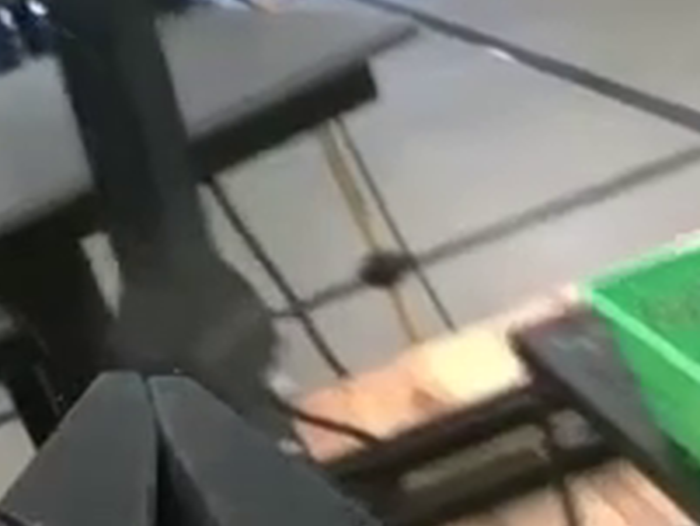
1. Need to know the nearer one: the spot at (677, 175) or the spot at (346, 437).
The spot at (346, 437).
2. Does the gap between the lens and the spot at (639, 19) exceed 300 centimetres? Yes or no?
Yes.
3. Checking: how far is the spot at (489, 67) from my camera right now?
Around 423 centimetres.
